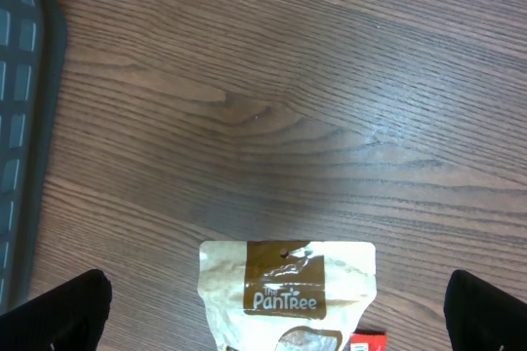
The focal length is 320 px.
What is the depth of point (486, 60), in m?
0.24
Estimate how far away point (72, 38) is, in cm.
27.3
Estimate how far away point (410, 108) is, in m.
0.26
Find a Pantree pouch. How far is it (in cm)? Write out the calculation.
Position in the image: (287, 291)
Opposite edges: (200, 295), (375, 295)
Size in the image = 375 - 200 = 175 px
Real size ≈ 15.3 cm
Depth = focal length · real size / size in the image = 320 · 15.3 / 175 = 28.0 cm
